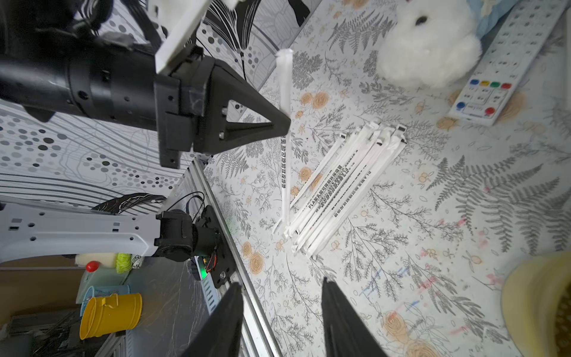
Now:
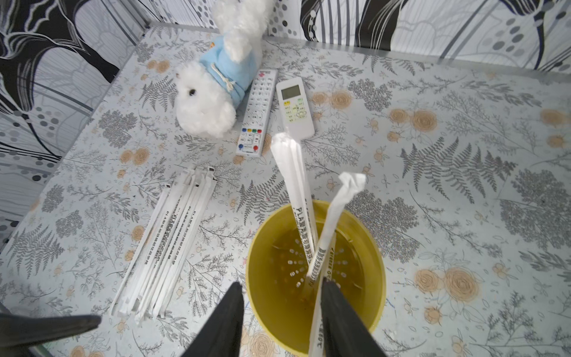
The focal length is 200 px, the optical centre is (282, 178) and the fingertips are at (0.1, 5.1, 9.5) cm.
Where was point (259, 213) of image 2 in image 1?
[465, 204]
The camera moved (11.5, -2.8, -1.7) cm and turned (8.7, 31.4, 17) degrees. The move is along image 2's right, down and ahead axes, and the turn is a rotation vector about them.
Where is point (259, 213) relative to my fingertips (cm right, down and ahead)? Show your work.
Same point in image 1: (465, 204)
Lens distortion: small
Corrected for the turn = (465, 204) rotated by (-8.7, -31.4, -17) degrees = (327, 197)
Disparity in x = 327 - 259 = 68 px
Pixels from centre = 327 - 282 = 45 px
Depth = (focal length * move right - pixels from centre * move ahead) / disparity = (200 * 11.5 - 45 * (-1.7)) / 68 = (2300 - (-76.5)) / 68 = 2376.5 / 68 = 34.9 cm
Right of the camera ~ -4.1 cm
Down from the camera ~ 5.7 cm
From the fingertips = (right, down, depth) - fingertips = (-4.1, 5.7, 34.9) - (0.1, 5.1, 9.5) = (-4.2, 0.6, 25.4) cm
Between the fingers? no
